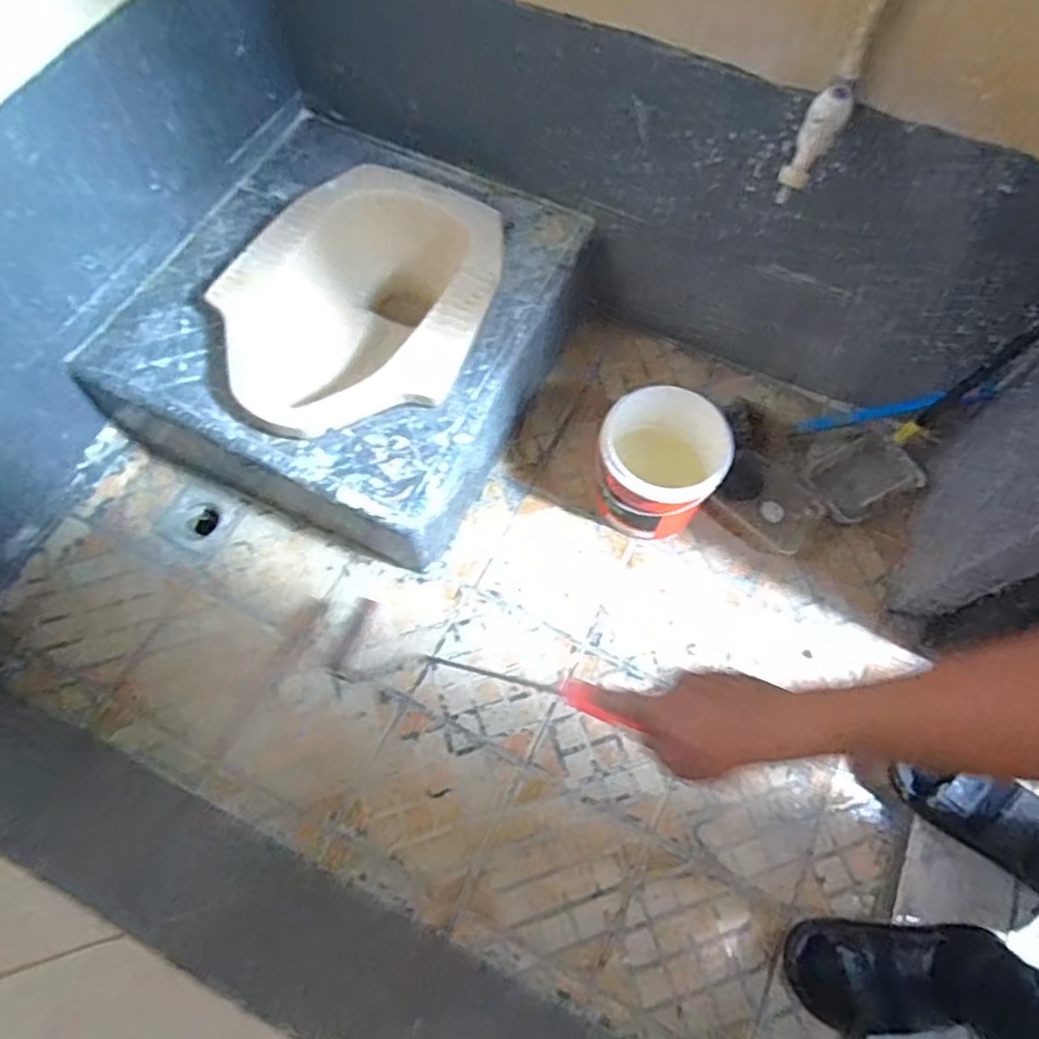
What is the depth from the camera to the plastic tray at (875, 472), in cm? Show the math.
Edges: (818, 501), (908, 452)
Physical size parallel to the image plane ≈ 17.1 cm
Apparent size = √((908 - 818)² + (501 - 452)²) = 102 px
Focal length ≈ 650 px
Depth = focal length · physical size / apparent size = 650 · 17.1 / 102 = 109.0 cm
